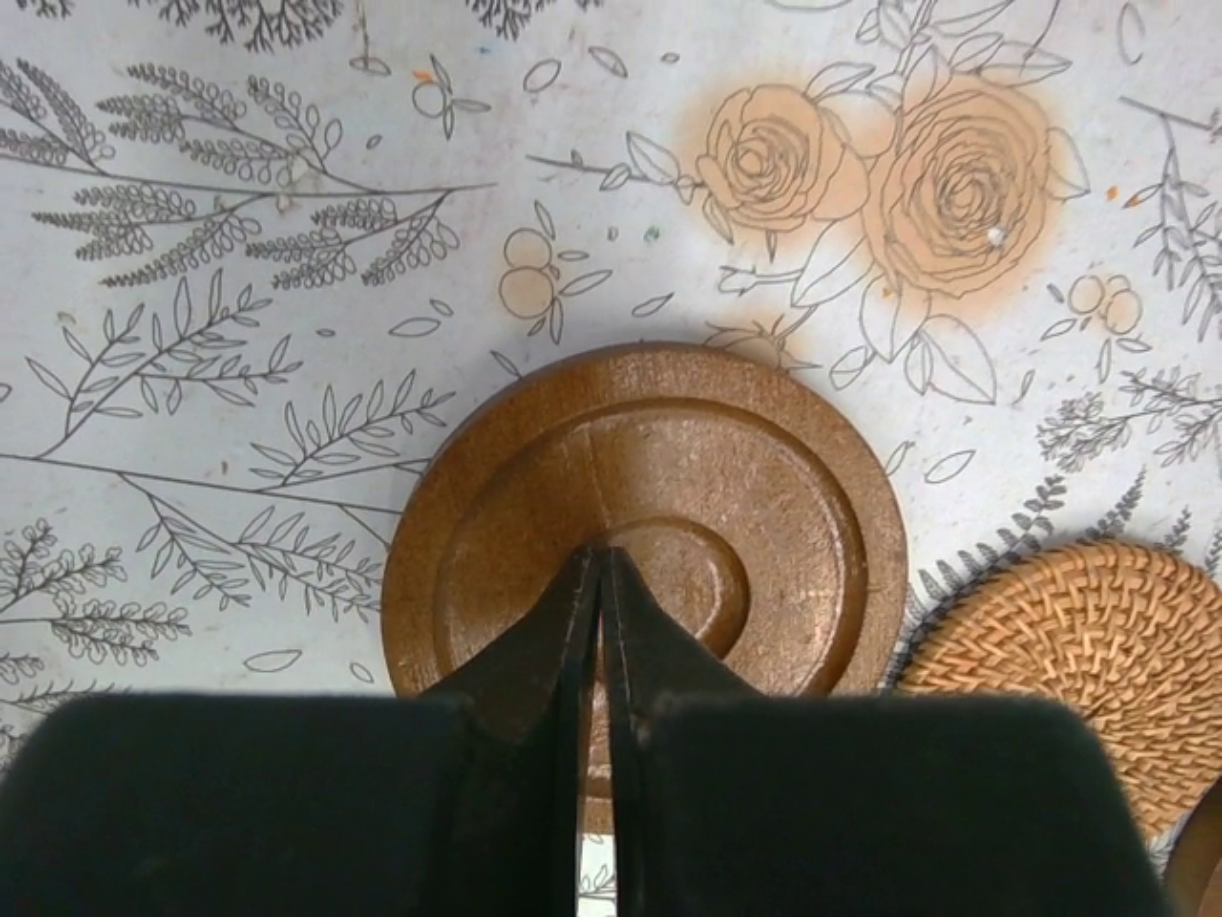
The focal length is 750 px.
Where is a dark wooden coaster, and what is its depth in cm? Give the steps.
Position in the image: (690, 457)
Edges: (401, 520), (900, 520)
Size in the image = 900 - 401 = 499 px
True size ≈ 10.0 cm
Distance from the camera = focal length · true size / size in the image = 750 · 10.0 / 499 = 15.0 cm
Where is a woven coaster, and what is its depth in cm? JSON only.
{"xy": [1104, 629], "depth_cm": 17.7}
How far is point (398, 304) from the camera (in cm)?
13.7
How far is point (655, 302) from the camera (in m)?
0.144
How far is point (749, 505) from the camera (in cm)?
15.0
